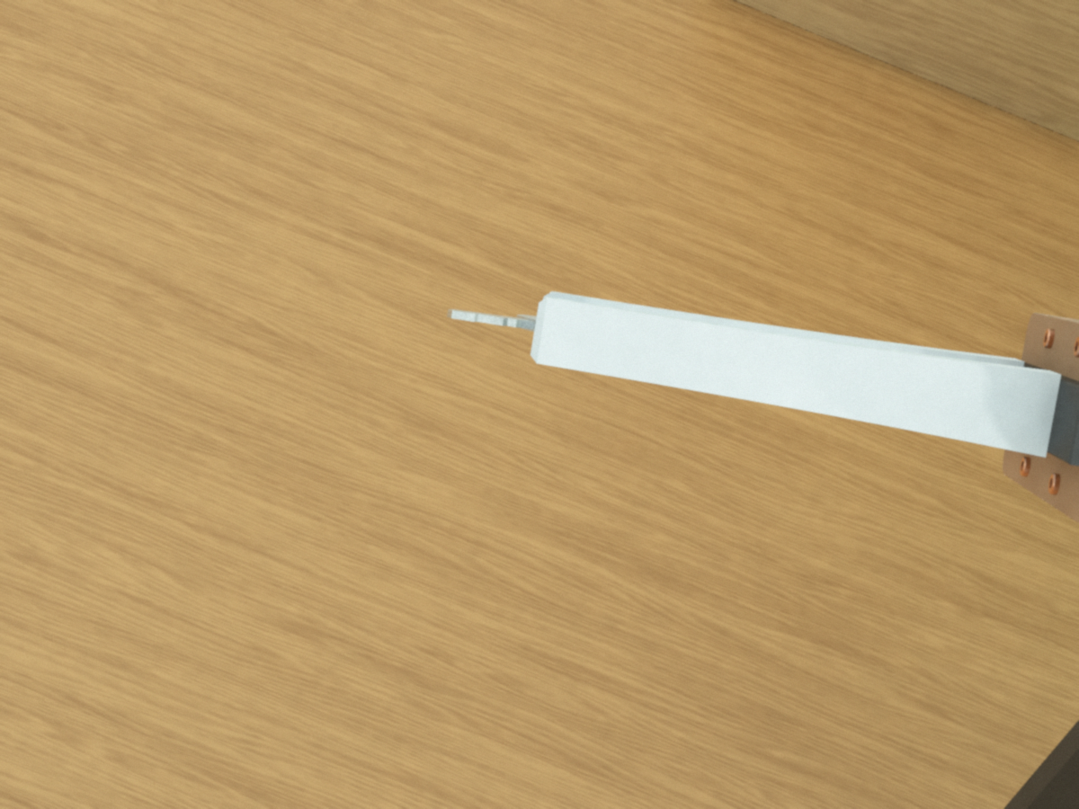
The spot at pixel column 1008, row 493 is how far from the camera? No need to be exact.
About 2.1 meters.

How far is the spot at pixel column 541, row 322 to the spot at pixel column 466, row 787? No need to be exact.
About 1.3 meters.

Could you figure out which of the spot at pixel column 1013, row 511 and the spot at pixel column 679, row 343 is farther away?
The spot at pixel column 1013, row 511.

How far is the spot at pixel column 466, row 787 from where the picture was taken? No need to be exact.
About 1.7 meters.

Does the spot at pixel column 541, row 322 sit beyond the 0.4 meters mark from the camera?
Yes.

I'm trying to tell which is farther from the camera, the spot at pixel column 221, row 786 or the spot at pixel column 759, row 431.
The spot at pixel column 759, row 431.

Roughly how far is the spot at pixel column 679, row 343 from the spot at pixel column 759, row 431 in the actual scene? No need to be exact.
About 1.6 meters.

